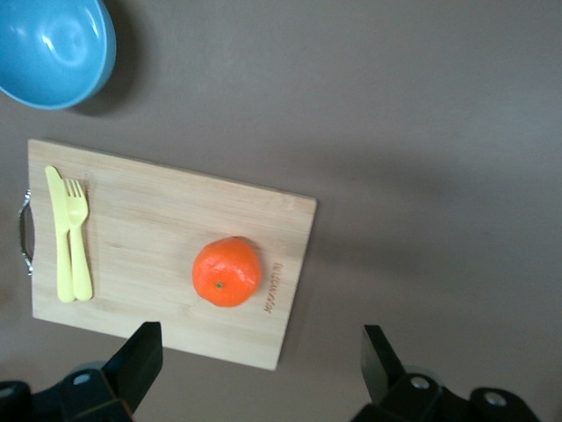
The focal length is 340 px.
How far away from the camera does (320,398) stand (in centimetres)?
46.8

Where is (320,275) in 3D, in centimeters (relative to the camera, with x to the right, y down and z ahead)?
(4.4, 7.4, 41.5)

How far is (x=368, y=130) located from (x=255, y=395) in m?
0.381

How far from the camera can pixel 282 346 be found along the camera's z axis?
1.466 feet

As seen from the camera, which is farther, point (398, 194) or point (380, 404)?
point (398, 194)

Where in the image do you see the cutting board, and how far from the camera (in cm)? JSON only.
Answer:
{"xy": [148, 236], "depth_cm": 40.0}

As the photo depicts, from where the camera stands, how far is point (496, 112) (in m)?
0.353

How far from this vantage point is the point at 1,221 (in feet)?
1.366

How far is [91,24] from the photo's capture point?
33.2cm

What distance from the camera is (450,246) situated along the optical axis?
0.397 meters

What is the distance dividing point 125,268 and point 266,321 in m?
0.185

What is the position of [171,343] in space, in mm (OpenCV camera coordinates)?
(-146, 168, 442)

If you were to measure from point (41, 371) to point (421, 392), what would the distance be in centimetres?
56.8

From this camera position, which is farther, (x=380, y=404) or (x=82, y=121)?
(x=82, y=121)

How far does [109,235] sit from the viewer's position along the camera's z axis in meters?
0.402

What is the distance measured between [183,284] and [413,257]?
0.914 feet

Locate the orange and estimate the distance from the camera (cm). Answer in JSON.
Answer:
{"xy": [227, 271], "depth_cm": 35.1}

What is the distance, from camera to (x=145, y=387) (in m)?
0.135

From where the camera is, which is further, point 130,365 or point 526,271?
point 526,271
